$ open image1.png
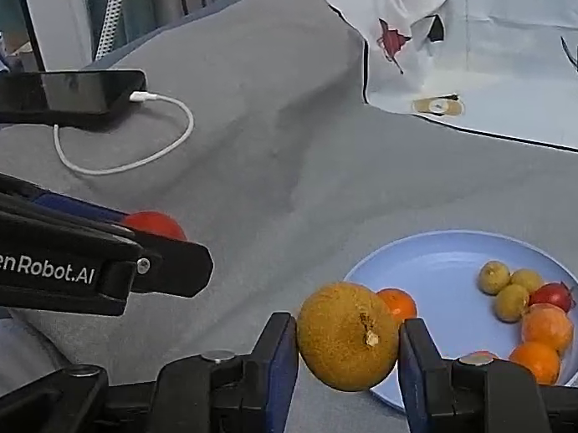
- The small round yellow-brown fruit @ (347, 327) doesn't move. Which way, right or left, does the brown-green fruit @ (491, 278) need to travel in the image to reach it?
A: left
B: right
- A: left
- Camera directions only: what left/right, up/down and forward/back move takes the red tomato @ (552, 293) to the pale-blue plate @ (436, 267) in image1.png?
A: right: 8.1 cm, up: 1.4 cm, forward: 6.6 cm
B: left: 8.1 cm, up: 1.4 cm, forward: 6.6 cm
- B: left: 8.1 cm, up: 1.4 cm, forward: 6.6 cm
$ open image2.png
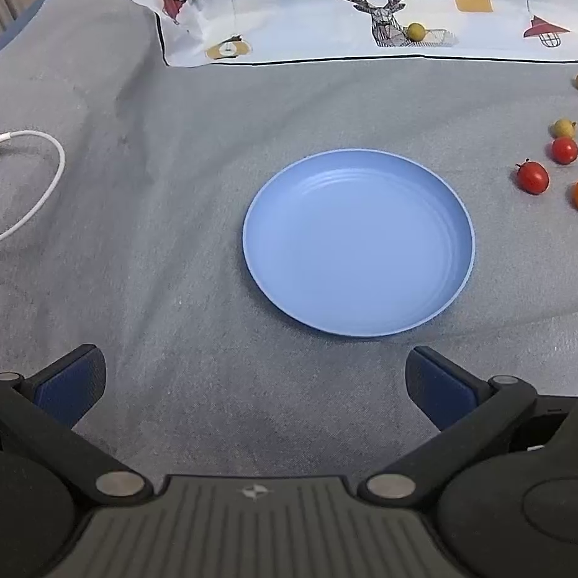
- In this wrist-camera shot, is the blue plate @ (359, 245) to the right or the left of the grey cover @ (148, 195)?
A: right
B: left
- A: right
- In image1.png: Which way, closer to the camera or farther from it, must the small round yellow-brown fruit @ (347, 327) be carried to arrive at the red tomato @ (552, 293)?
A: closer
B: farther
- B: farther
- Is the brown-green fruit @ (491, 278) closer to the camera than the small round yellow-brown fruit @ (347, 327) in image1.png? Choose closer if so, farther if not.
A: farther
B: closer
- A: farther
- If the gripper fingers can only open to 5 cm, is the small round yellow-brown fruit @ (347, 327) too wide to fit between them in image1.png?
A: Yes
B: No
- B: No
